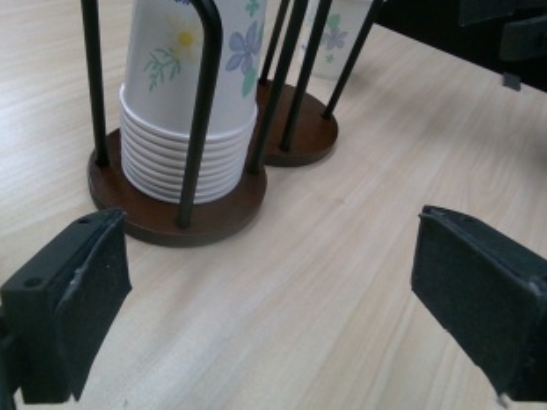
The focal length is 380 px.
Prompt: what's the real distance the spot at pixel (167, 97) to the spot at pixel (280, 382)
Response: 133 millimeters

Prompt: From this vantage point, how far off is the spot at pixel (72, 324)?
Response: 66 millimeters

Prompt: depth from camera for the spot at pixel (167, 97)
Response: 164 millimeters

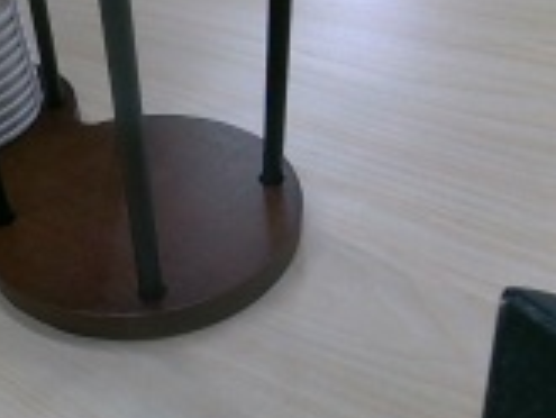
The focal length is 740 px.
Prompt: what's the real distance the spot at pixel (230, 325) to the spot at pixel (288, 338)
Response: 17 millimeters

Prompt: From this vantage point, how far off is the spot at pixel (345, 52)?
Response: 343 millimeters

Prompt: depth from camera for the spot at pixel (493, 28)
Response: 358 millimeters

